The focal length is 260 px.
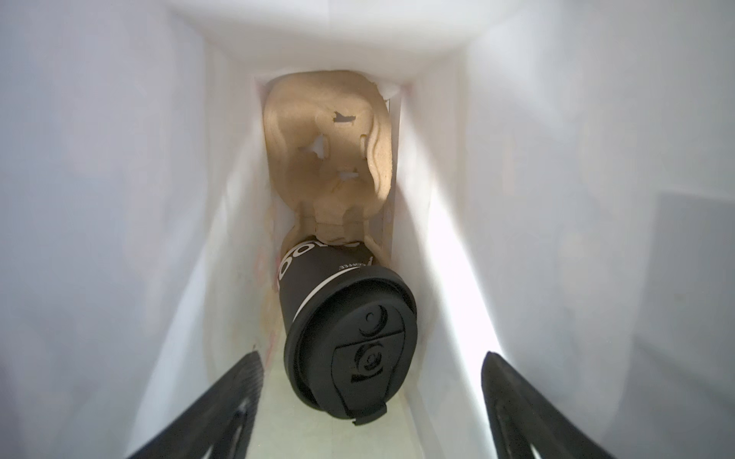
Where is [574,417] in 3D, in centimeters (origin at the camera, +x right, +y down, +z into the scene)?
(6.8, 6.2, 8.7)

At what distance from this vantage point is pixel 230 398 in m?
0.074

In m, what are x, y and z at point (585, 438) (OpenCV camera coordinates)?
(0.049, 0.047, 0.059)

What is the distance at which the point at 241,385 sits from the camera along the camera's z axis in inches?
3.18

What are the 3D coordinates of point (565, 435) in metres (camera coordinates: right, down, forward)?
(0.045, 0.047, 0.060)

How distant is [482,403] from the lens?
0.134 m

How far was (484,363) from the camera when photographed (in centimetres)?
9.4

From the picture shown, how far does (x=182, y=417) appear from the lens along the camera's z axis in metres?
0.063

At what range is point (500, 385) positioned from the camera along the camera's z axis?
3.22 inches

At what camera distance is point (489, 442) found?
0.421 ft

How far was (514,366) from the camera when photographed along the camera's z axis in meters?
0.111

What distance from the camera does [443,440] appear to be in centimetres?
17.6
